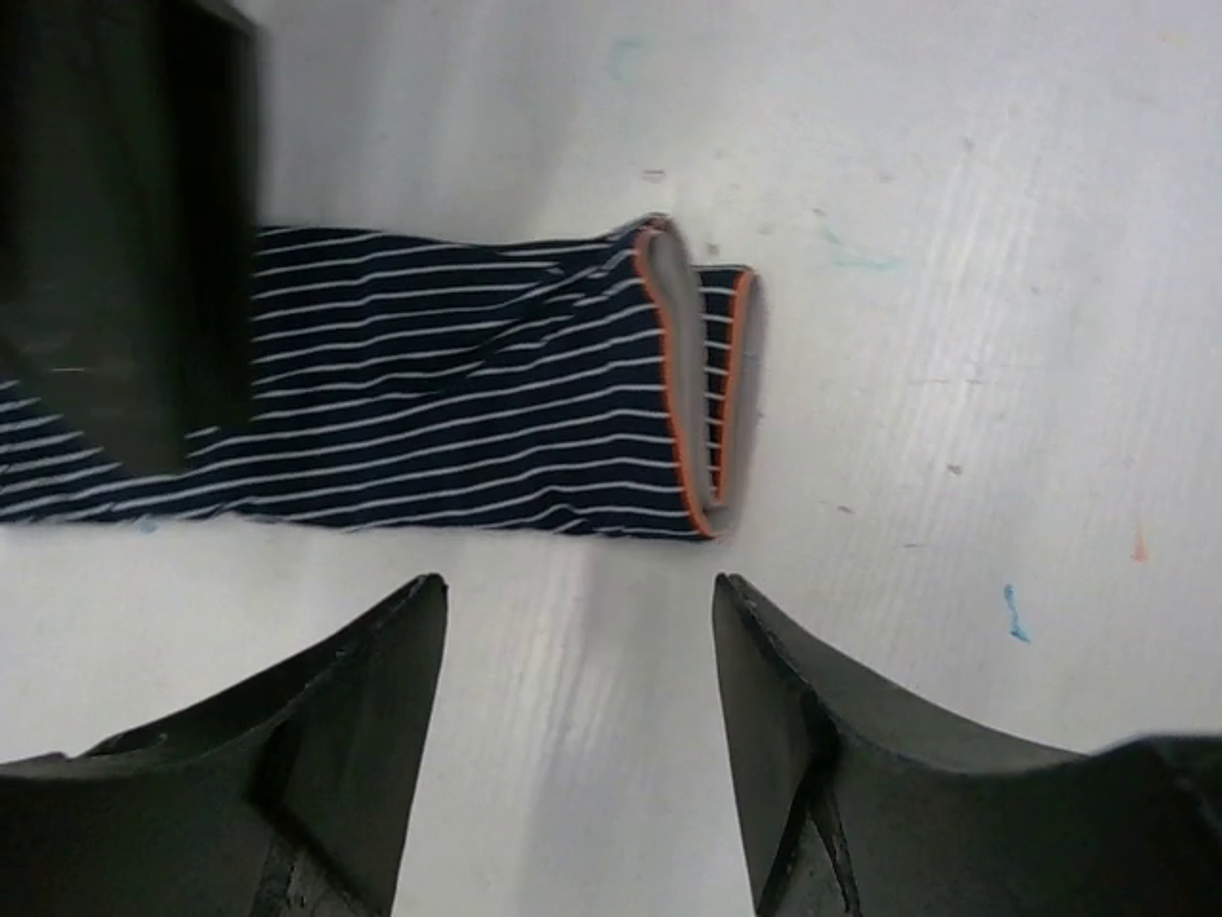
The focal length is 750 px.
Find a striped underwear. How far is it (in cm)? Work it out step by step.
Position in the image: (554, 386)
Opposite edges: (376, 526), (384, 233)
Span in pixels = √((384 - 376)² + (526 - 233)²) = 293 px
Real span ≈ 9.0 cm
Depth = focal length × real span / span in pixels = 750 × 9.0 / 293 = 23.0 cm
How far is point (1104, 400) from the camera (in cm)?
20.2
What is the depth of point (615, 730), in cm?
22.2
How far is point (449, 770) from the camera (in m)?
0.230
